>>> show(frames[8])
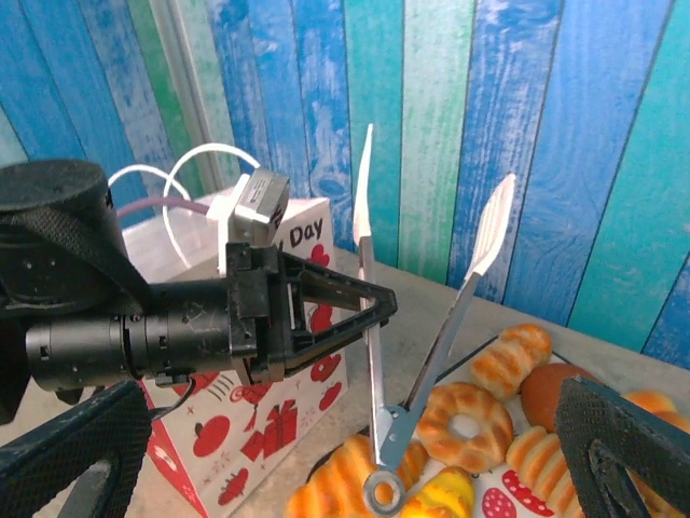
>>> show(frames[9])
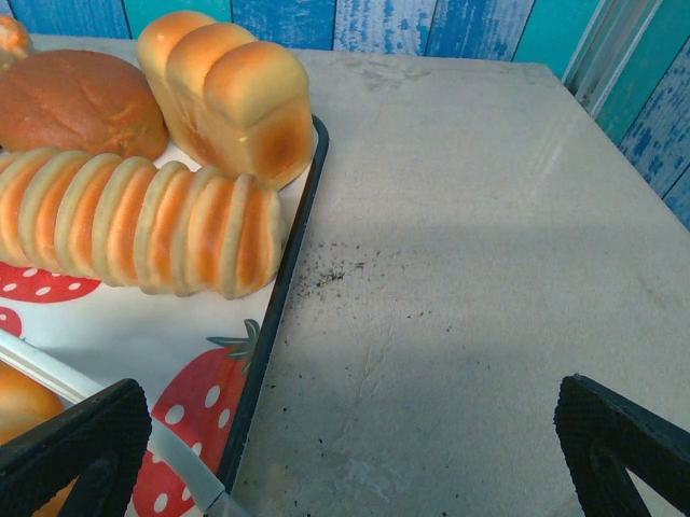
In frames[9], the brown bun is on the left.
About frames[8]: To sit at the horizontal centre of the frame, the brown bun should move left.
